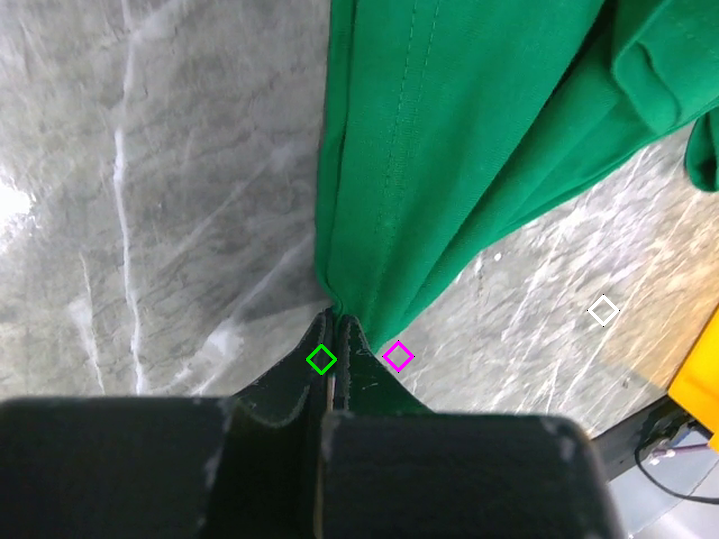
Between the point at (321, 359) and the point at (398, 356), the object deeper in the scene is the point at (398, 356).
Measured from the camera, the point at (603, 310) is 27.2 centimetres away.
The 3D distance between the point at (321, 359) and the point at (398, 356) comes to 10.4 centimetres.
